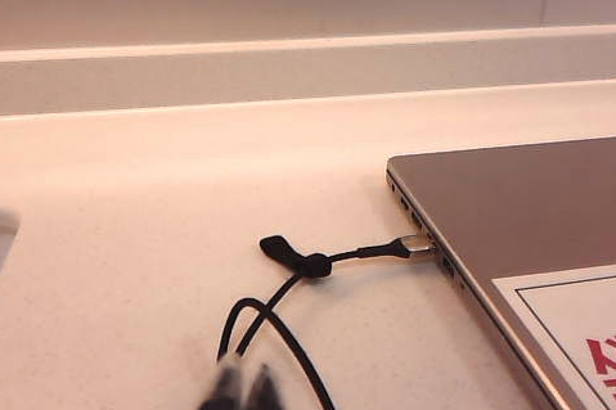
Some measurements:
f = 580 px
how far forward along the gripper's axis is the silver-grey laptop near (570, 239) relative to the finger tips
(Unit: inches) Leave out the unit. 6.9
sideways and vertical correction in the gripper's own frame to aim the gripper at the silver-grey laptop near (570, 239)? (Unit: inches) 5.6 right, 4.0 down
